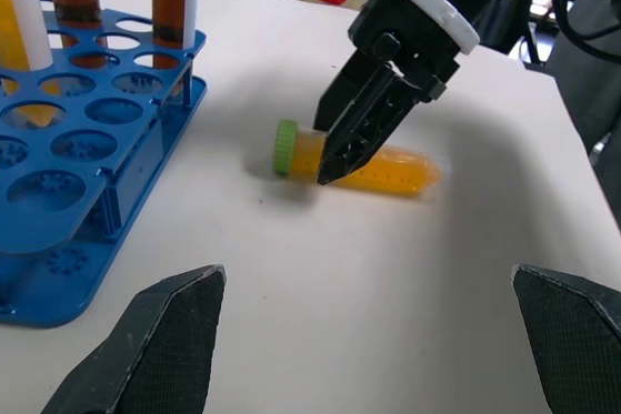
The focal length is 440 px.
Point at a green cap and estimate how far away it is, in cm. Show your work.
Location: (288, 130)
Edges: (280, 174), (289, 120)
Size in the image = √((289 - 280)² + (174 - 120)²) = 55 px
True size ≈ 3.4 cm
Distance from the camera = focal length × true size / size in the image = 440 × 3.4 / 55 = 27.2 cm
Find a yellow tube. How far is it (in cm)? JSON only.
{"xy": [397, 171], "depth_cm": 28.1}
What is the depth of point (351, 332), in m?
0.204
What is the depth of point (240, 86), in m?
0.367
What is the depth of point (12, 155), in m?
0.198
